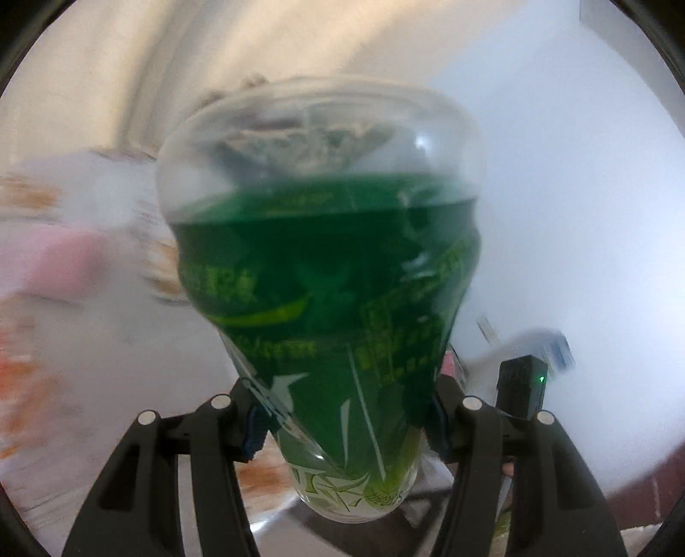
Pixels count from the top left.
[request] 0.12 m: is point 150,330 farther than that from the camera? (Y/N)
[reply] Y
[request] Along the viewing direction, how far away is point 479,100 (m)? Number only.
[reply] 1.144
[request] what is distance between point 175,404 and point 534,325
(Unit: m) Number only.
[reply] 1.821
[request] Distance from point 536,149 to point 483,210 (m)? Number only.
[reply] 0.549
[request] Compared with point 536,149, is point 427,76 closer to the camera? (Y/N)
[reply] Y
